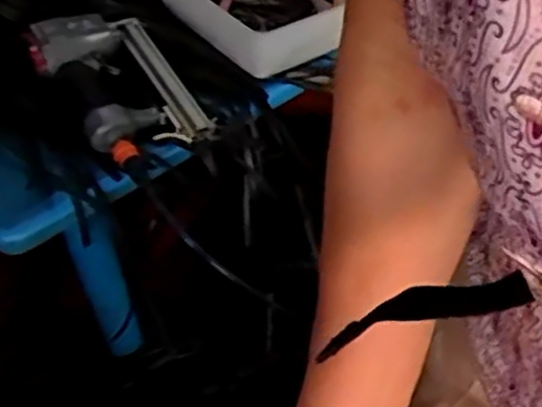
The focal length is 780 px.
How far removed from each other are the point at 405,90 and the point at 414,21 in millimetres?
113

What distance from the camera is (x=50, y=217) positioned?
90.3cm

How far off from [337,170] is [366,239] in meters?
0.04

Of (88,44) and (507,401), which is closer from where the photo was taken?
(507,401)

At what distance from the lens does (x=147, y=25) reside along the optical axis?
3.330ft

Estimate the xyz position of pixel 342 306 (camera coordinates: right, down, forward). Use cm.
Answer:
(3.4, 4.9, 37.5)

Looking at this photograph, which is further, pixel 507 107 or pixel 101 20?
pixel 101 20

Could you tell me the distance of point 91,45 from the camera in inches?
38.79

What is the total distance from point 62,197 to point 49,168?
37mm

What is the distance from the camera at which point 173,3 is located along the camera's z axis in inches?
41.42

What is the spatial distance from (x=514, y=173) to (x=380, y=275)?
189 millimetres

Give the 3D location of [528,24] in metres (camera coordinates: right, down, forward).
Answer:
(0.053, -0.037, 0.156)

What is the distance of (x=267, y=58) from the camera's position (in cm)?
101.3

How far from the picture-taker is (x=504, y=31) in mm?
160

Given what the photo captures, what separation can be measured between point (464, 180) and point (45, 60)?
0.73 meters

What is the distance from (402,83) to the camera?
13.22 inches

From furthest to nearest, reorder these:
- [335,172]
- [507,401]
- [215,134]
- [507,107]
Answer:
1. [215,134]
2. [507,401]
3. [335,172]
4. [507,107]

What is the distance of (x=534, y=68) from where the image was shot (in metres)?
0.16

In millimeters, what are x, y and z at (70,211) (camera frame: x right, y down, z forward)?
(-228, 8, 915)

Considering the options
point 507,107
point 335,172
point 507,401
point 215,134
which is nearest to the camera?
point 507,107

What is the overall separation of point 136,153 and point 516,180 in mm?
755

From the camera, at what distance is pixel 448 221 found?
0.36 metres
